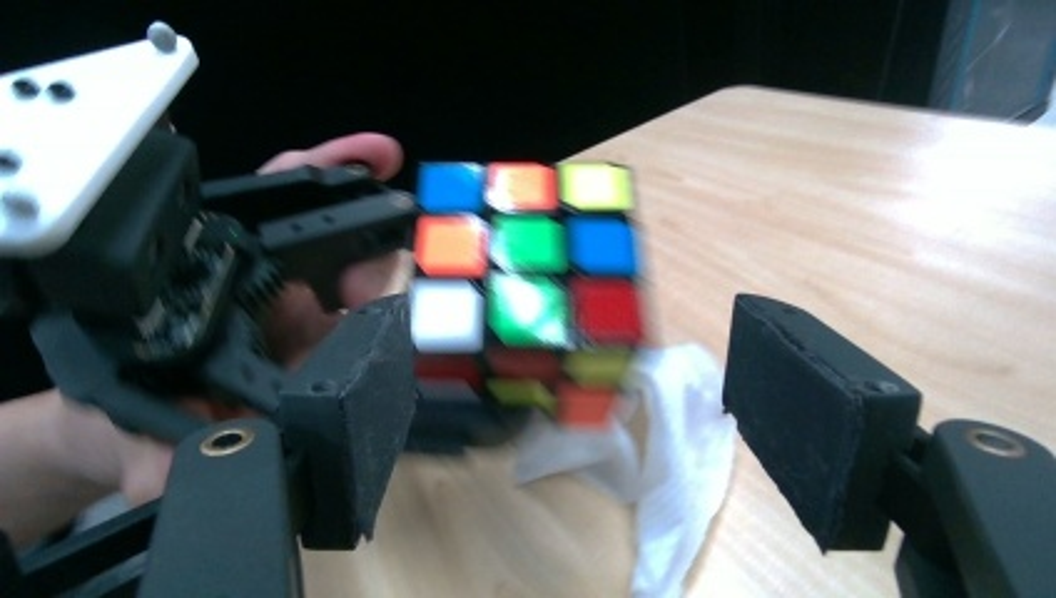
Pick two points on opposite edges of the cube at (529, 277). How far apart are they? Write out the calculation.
True span ≈ 6.5 cm
Opposite edges: (529, 163), (529, 407)
Span in the image = 407 - 163 = 244 px
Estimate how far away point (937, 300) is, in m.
0.270
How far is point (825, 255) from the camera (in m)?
0.317
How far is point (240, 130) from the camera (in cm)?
83.0
